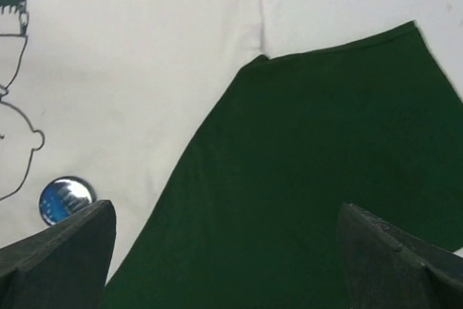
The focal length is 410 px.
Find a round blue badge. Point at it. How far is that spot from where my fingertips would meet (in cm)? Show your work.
Where the fingertips would meet: at (225, 211), depth: about 14.9 cm
Round blue badge: at (67, 195), depth: about 32.3 cm
Ahead = object depth - fingertip depth = 32.3 - 14.9 = 17.4 cm
Right of the fingertips: about -12.8 cm
Down from the fingertips: about 0.9 cm
Distance = sqrt(ahead^2 + right^2 + down^2) = sqrt(17.4^2 + (-12.8)^2 + 0.9^2) = 21.6 cm
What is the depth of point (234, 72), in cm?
34.1
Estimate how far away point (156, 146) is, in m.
0.332
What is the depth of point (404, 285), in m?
0.092
